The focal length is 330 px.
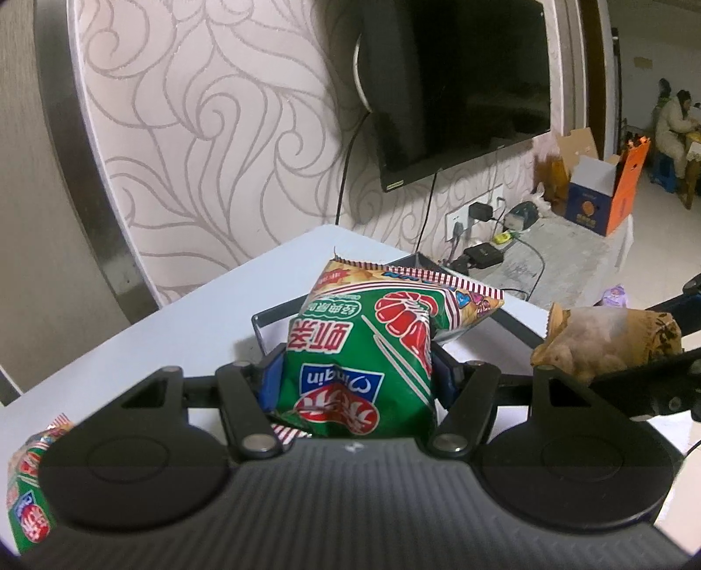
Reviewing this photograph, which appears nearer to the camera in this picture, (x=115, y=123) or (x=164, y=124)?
(x=115, y=123)

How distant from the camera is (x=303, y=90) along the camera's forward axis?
0.50 metres

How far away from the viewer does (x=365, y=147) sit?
62.1cm

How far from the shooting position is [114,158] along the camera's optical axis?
1.148 ft

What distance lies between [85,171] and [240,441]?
422 millimetres

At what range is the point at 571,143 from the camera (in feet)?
3.36

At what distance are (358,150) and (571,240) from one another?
0.86 m

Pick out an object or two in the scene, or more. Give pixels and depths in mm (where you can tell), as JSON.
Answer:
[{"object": "dark wall-mounted television", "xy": [460, 88], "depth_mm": 615}, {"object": "swirl-patterned wall", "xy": [210, 123], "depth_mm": 427}, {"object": "green shrimp-chip bag", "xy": [373, 351]}]

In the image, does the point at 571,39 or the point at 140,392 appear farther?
the point at 571,39

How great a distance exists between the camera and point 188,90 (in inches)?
15.06

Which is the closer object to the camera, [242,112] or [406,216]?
[242,112]

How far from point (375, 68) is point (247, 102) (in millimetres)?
221

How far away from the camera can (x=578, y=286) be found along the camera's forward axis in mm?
778

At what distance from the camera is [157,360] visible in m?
0.28

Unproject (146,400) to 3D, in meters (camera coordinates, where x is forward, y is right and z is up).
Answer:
(0.073, -0.059, -0.037)

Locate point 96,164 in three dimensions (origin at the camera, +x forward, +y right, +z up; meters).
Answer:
(0.295, -0.326, 0.136)

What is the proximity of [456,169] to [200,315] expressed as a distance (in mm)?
739

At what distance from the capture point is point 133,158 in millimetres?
371
